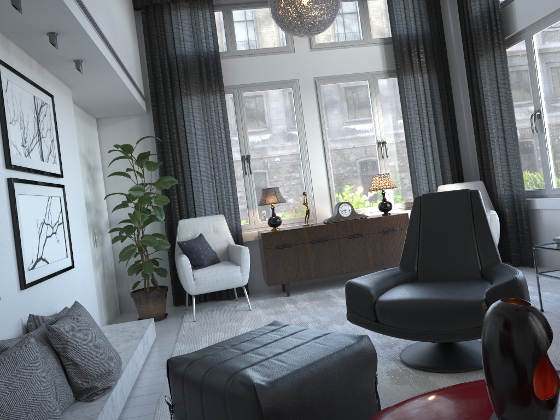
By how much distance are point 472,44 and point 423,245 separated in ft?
9.55

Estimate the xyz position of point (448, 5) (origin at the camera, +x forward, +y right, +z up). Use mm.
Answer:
(5196, 1803, 1988)

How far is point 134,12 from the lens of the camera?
4714 millimetres

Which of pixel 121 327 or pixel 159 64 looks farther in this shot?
pixel 159 64

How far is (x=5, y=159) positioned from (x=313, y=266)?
2.81m

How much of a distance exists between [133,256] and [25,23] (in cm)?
241

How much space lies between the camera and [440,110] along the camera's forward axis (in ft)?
16.5

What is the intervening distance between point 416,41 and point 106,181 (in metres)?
3.44

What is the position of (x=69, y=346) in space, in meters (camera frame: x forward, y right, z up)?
(2.06, -0.89, -0.66)

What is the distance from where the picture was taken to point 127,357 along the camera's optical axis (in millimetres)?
2630

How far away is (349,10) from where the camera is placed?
5074 millimetres

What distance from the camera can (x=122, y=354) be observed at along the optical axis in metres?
2.70

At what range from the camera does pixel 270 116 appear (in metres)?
4.93

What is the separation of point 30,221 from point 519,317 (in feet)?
7.36

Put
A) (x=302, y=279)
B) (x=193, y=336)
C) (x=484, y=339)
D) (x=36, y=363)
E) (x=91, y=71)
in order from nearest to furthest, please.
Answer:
(x=484, y=339)
(x=36, y=363)
(x=91, y=71)
(x=193, y=336)
(x=302, y=279)

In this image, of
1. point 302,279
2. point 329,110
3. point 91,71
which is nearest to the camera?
point 91,71

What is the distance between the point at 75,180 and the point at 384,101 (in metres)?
3.18

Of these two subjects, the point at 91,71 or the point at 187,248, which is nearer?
the point at 91,71

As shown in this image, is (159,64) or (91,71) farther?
(159,64)

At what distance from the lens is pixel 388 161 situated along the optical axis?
16.5ft

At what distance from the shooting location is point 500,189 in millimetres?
4590

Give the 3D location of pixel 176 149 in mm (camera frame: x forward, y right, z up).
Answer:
(4630, -985, 392)

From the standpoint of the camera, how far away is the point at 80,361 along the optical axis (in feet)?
6.80
